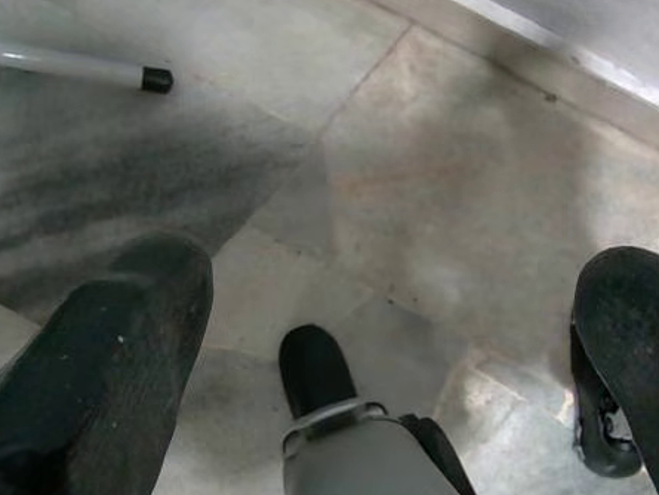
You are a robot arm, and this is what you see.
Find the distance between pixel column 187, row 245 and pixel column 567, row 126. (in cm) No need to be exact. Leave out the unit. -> 66
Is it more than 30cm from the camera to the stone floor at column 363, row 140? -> yep
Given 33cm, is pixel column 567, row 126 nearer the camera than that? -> nope
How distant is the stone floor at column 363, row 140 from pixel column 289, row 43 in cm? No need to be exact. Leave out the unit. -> 14
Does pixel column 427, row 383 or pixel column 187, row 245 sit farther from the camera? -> pixel column 427, row 383
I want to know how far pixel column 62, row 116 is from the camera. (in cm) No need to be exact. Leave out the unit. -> 70
